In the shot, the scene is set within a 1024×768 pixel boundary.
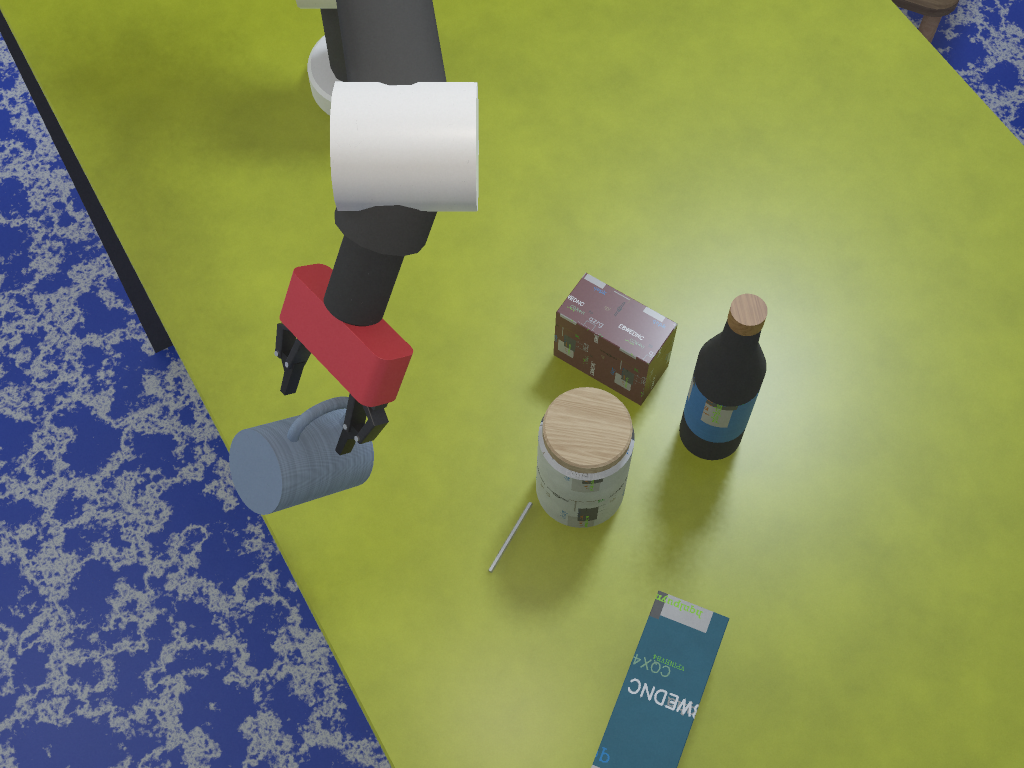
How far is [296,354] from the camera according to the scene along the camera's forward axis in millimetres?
1090

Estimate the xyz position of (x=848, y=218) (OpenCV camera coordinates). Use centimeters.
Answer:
(35.0, -17.2, 140.8)

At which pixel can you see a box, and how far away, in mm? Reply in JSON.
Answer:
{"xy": [613, 338], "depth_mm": 1243}

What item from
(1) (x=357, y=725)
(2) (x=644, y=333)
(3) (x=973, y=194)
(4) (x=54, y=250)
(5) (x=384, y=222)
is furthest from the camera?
(4) (x=54, y=250)

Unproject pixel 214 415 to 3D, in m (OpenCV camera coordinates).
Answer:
(-0.286, 0.030, 1.301)

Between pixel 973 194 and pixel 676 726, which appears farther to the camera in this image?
pixel 973 194

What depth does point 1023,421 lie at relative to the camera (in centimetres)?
130.2

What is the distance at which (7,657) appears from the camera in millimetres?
2147

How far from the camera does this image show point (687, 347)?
1.34m

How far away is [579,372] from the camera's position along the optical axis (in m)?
1.32

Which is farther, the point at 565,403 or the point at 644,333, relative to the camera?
the point at 644,333

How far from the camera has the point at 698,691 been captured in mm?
1114

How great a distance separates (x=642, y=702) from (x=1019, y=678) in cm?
34.7

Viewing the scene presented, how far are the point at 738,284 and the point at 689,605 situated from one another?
373mm

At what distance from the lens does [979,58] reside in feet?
8.90

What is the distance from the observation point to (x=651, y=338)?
1.24 m

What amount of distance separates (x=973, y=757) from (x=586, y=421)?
0.44 meters

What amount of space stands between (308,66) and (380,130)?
0.58 metres
